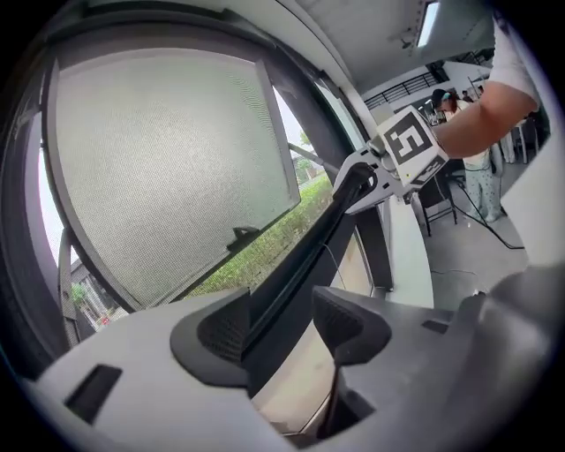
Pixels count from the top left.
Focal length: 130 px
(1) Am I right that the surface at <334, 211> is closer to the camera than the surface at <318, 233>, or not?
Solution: No.
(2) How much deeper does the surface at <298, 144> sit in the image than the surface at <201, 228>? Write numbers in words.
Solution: Nine inches.
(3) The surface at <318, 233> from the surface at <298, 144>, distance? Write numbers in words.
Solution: Twenty-two inches.
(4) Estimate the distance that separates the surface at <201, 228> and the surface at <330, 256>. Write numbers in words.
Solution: Fifteen inches.
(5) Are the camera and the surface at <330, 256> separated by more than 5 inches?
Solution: Yes.
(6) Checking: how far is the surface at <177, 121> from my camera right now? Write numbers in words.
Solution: Eleven inches.
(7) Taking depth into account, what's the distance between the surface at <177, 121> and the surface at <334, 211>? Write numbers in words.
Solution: Twenty inches.
